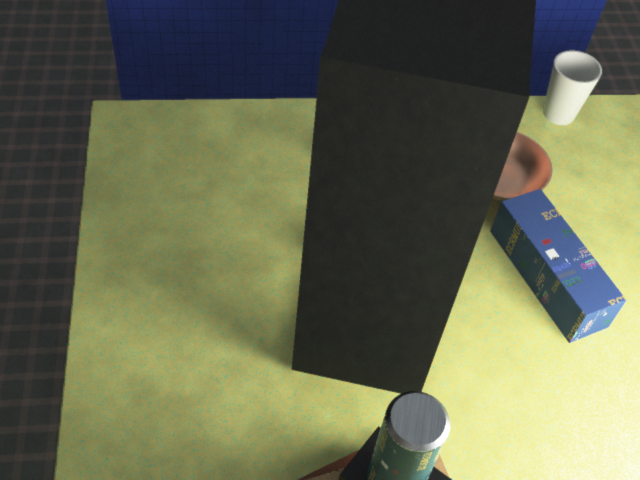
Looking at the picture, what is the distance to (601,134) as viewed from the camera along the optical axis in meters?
1.369

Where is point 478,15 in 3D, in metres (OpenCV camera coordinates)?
(0.133, -0.189, 0.706)

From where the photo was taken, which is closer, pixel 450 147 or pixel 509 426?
pixel 450 147

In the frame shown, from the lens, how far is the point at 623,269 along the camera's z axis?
3.955ft

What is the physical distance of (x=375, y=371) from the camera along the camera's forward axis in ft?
3.380

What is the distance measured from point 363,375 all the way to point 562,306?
0.940 feet

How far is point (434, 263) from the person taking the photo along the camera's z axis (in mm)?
837

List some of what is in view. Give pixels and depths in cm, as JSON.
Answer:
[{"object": "can", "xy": [409, 438], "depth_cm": 66.5}, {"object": "box", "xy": [556, 265], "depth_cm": 111.3}]

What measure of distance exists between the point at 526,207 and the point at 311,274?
412 millimetres

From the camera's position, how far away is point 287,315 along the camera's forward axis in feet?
3.672

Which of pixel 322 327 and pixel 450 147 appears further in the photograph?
pixel 322 327

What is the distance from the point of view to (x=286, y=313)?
1.121 m

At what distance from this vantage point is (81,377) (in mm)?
1044

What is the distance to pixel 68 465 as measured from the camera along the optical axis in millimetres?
975

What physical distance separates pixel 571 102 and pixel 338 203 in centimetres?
67.9

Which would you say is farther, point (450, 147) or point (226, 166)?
point (226, 166)

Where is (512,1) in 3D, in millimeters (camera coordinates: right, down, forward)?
(165, -205, 721)

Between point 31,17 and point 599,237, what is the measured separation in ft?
5.946
